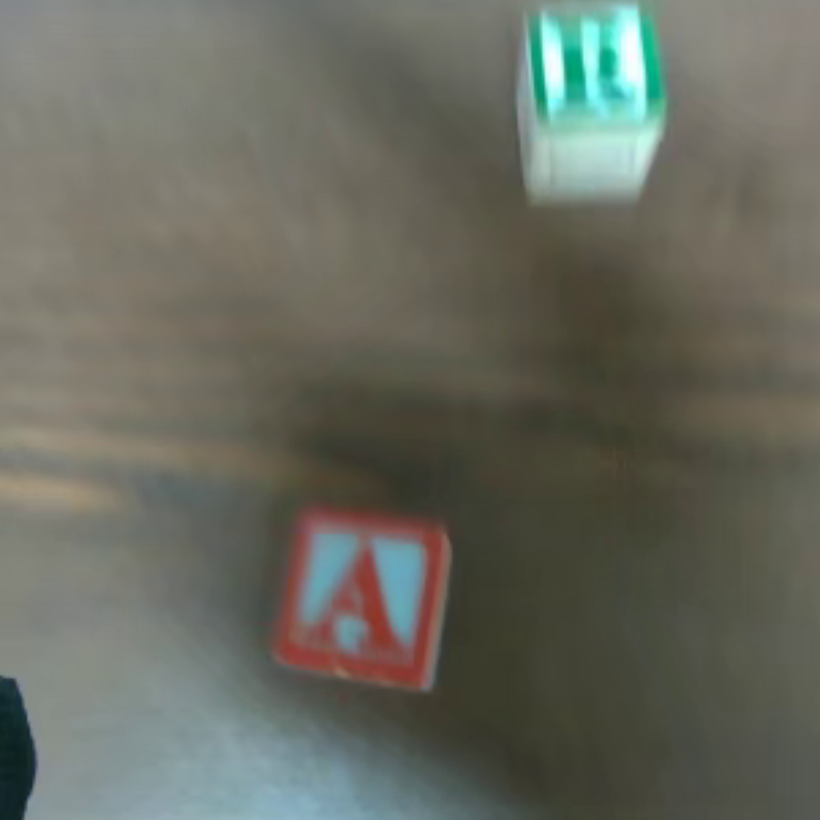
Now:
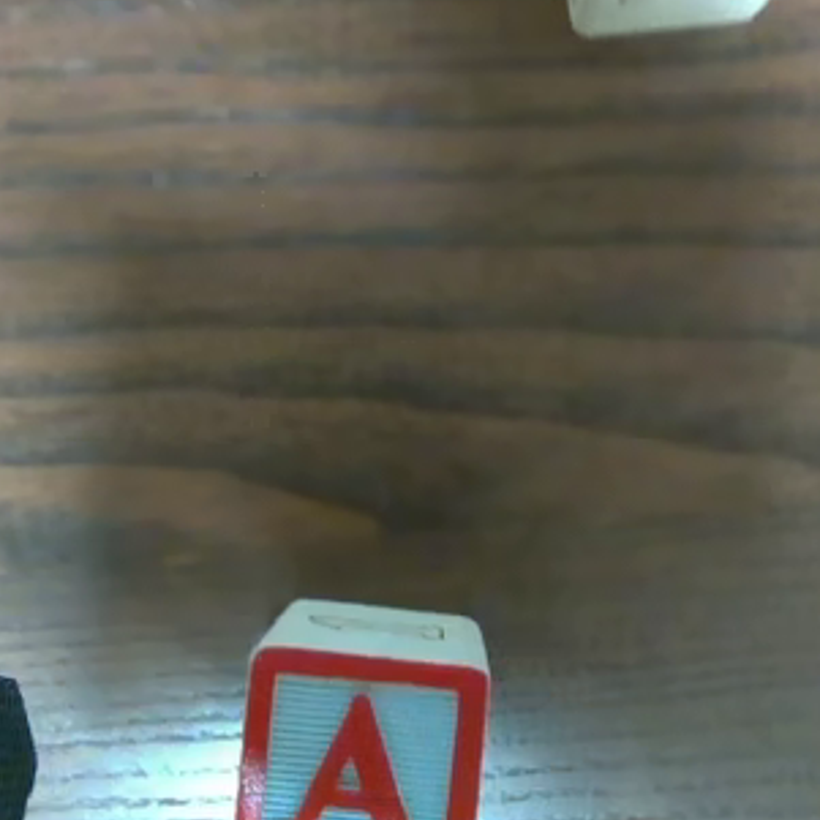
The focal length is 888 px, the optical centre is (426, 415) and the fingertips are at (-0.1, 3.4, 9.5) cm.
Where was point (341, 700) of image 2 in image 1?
[352, 545]
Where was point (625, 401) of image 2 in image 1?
[553, 413]
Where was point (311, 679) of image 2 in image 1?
[335, 530]
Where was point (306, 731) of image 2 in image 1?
[330, 563]
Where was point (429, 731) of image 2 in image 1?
[406, 571]
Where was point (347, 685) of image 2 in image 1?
[357, 536]
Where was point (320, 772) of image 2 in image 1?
[337, 591]
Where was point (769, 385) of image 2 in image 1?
[648, 408]
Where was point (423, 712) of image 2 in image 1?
[403, 558]
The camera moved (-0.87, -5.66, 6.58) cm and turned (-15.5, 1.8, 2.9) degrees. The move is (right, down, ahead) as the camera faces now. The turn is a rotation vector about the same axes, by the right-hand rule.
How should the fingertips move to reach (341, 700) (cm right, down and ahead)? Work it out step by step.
Same point in image 1: (352, 545)
Lens distortion: small
Corrected for the turn = (352, 545) rotated by (15.5, -1.8, -2.9) degrees = (325, 308)
Disparity in y = 308 − 700 = -392 px
Pixels from centre = 308 − 415 = -107 px
Depth = (focal length × move down − pixels from centre × move ahead) ÷ disparity = (888 × (-5.66) − (-107) × 6.58) ÷ (-392) = (-5026.08 − (-704.06)) ÷ (-392) = -4322.02 ÷ (-392) = 11.0 cm
Right of the camera = (x − centre x) × depth ÷ focal length = (341 − 426) × 11.0 ÷ 888 = -1.1 cm
Down from the camera = (y − centre y) × depth ÷ focal length = (700 − 415) × 11.0 ÷ 888 = 3.5 cm
From the fingertips = (right, down, depth) − fingertips = (-1.1, 3.5, 11.0) − (-0.1, 3.4, 9.5) = (-1.0, 0.1, 1.5) cm
If I closed now, would that point be between the fingertips? maybe
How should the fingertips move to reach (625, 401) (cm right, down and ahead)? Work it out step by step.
Same point in image 1: (553, 413)
Lens distortion: small
Corrected for the turn = (553, 413) rotated by (15.5, -1.8, -2.9) degrees = (522, 161)
Disparity in y = 161 − 401 = -240 px
Pixels from centre = 161 − 415 = -254 px
Depth = (focal length × move down − pixels from centre × move ahead) ÷ disparity = (888 × (-5.66) − (-254) × 6.58) ÷ (-240) = (-5026.08 − (-1671.32)) ÷ (-240) = -3354.76 ÷ (-240) = 14.0 cm
Right of the camera = (x − centre x) × depth ÷ focal length = (625 − 426) × 14.0 ÷ 888 = 3.1 cm
Down from the camera = (y − centre y) × depth ÷ focal length = (401 − 415) × 14.0 ÷ 888 = -0.2 cm
From the fingertips = (right, down, depth) − fingertips = (3.1, -0.2, 14.0) − (-0.1, 3.4, 9.5) = (3.2, -3.6, 4.5) cm
If I closed now, would that point be between the fingertips? no
